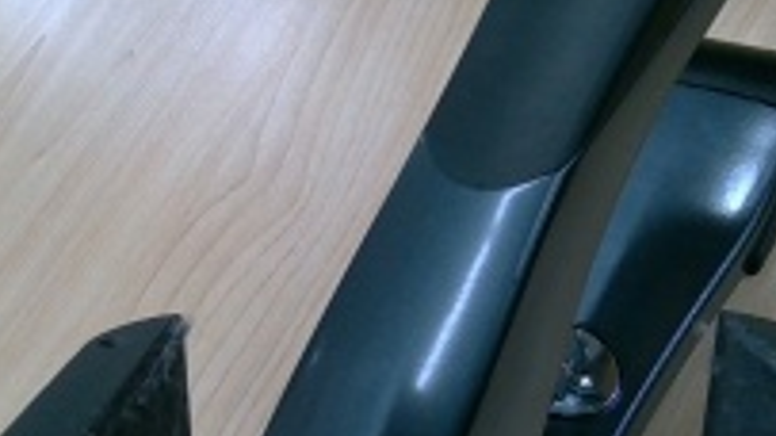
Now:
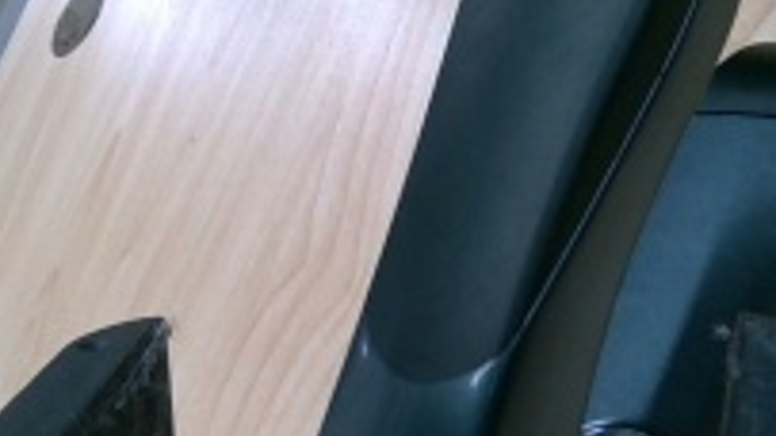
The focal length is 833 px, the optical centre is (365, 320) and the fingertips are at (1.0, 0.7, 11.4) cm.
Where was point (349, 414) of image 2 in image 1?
[400, 221]
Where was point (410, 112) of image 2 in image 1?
[372, 54]
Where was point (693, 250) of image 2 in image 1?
[640, 191]
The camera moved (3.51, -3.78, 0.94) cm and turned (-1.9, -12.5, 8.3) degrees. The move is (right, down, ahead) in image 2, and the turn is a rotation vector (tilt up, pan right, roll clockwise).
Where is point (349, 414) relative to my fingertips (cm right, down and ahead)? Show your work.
In image 1: (400, 221)
Lens distortion: small
With the camera's turn undone = (400, 221) rotated by (1.9, 12.5, -8.3) degrees = (569, 172)
Parallax in y = 172 - 414 = -242 px
Pixels from centre = 172 - 320 = -148 px
Depth = (focal length * move down - pixels from centre * move ahead) / parallax = (833 * (-3.78) - (-148) * 0.94) / (-242) = (-3148.74 - (-139.12)) / (-242) = -3009.62 / (-242) = 12.4 cm
Right of the camera = (x - centre x) * depth / focal length = (349 - 365) * 12.4 / 833 = -0.2 cm
Down from the camera = (y - centre y) * depth / focal length = (414 - 320) * 12.4 / 833 = 1.4 cm
From the fingertips = (right, down, depth) - fingertips = (-0.2, 1.4, 12.4) - (1.0, 0.7, 11.4) = (-1.2, 0.7, 1.0) cm
Would the fingertips close on that exact spot? maybe
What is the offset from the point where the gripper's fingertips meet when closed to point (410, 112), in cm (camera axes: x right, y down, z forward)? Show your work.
In image 1: (372, 54)
Lens distortion: small
With the camera's turn undone = (372, 54) rotated by (1.9, 12.5, -8.3) degrees = (515, 6)
Parallax in y = 6 - 112 = -106 px
Pixels from centre = 6 - 320 = -314 px
Depth = (focal length * move down - pixels from centre * move ahead) / parallax = (833 * (-3.78) - (-314) * 0.94) / (-106) = (-3148.74 - (-295.16)) / (-106) = -2853.58 / (-106) = 26.9 cm
Right of the camera = (x - centre x) * depth / focal length = (410 - 365) * 26.9 / 833 = 1.5 cm
Down from the camera = (y - centre y) * depth / focal length = (112 - 320) * 26.9 / 833 = -6.7 cm
From the fingertips = (right, down, depth) - fingertips = (1.5, -6.7, 26.9) - (1.0, 0.7, 11.4) = (0.5, -7.4, 15.5) cm
Would the fingertips close on that exact spot? no
